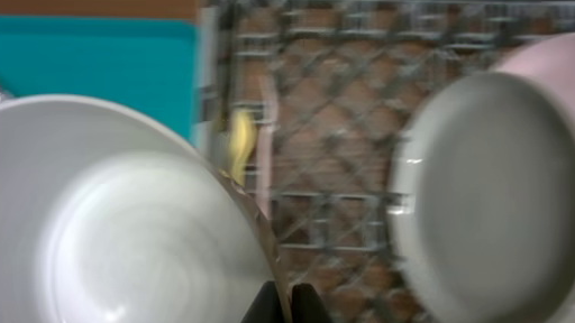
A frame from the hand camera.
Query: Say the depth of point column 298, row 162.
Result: 37.3 cm.
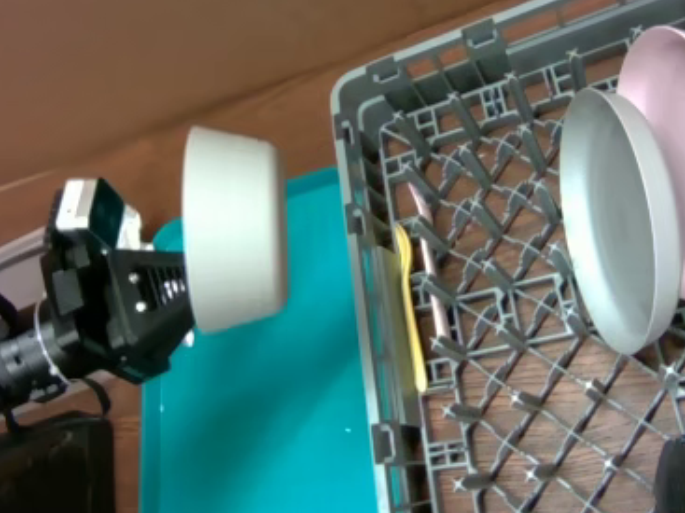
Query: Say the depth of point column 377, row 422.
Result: 46.7 cm.
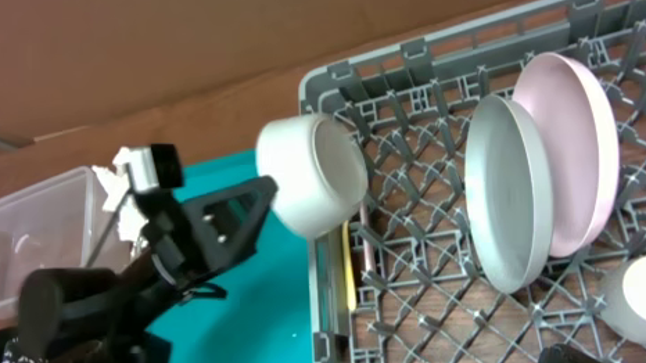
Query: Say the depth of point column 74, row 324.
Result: 33.5 cm.
